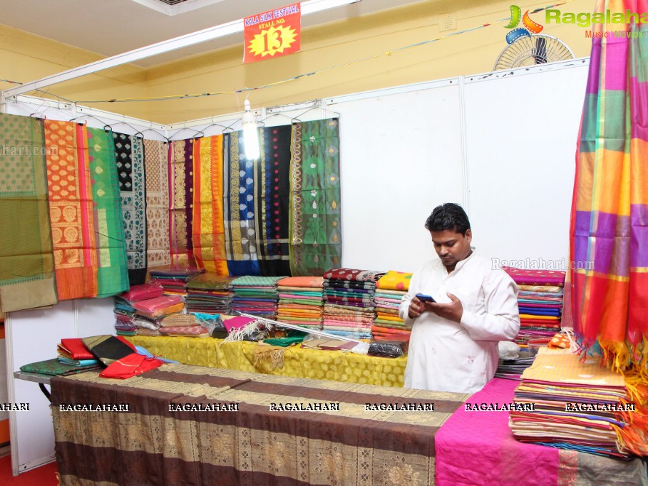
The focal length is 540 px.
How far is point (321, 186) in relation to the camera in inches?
152

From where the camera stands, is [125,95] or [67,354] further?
[125,95]

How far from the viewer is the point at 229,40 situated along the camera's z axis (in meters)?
5.00

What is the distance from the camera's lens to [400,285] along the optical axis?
334 cm

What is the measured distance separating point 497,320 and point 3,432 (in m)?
3.92

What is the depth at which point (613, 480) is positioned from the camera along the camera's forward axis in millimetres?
1466

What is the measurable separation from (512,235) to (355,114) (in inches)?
53.9

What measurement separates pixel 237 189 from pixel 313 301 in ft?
3.74

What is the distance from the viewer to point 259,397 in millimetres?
2230

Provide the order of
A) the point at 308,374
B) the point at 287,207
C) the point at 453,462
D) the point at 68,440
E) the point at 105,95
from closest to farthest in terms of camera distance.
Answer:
the point at 453,462, the point at 68,440, the point at 308,374, the point at 287,207, the point at 105,95

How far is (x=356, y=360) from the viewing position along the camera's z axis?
10.4ft

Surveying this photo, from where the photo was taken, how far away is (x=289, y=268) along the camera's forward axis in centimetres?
405

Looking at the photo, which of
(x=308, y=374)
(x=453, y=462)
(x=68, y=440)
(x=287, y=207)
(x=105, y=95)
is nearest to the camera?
(x=453, y=462)

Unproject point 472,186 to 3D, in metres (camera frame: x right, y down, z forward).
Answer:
(0.94, -0.36, 3.43)

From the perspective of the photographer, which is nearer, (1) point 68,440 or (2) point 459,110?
(1) point 68,440

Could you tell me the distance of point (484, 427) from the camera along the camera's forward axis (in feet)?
5.67

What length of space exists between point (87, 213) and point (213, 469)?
2474 mm

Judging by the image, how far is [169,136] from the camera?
15.7 feet

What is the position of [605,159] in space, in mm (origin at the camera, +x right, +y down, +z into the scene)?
(833, -248, 1611)

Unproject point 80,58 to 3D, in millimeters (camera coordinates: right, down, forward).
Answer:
(-2286, -1733, 4990)

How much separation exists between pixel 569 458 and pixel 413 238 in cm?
224

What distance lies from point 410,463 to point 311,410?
444mm

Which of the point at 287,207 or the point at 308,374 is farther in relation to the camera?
the point at 287,207
